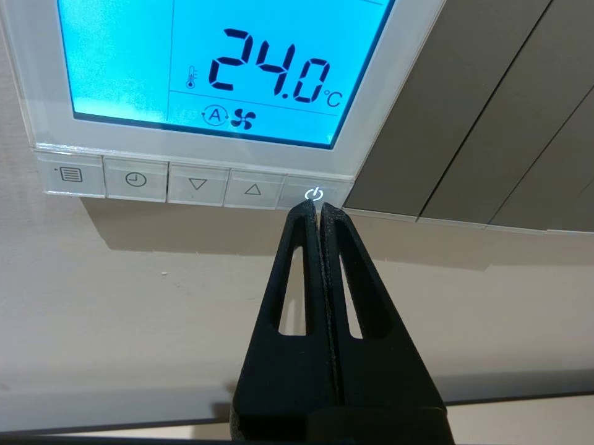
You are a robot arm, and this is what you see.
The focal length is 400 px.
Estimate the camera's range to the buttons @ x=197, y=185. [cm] 11.4 cm
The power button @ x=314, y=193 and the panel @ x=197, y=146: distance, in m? 0.038 m
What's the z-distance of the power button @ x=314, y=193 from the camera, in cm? 12.3 cm
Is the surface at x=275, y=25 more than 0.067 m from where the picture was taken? yes
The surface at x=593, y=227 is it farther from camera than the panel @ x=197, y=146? yes
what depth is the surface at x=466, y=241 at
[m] 0.187 m
